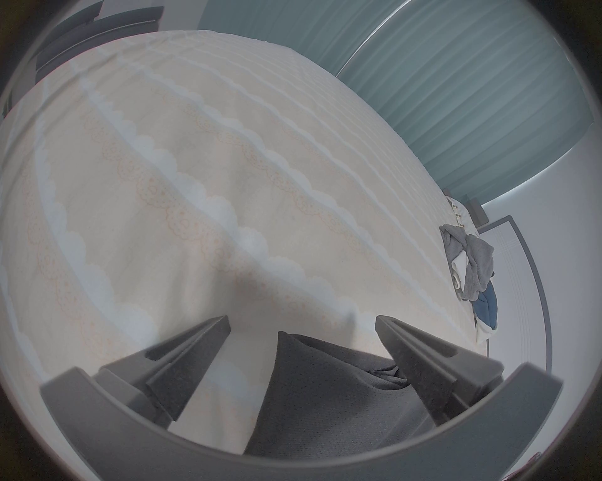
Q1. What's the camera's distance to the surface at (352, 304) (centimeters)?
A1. ~11.6 centimeters

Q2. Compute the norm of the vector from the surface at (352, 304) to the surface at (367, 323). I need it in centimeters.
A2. ~2.3 centimeters

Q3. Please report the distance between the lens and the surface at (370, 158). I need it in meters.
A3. ~0.261 meters

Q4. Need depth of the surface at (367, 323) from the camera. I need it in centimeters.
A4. ~11.7 centimeters

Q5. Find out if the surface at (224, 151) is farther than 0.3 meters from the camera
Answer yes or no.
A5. no

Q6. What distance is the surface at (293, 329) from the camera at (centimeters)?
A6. ~8.8 centimeters

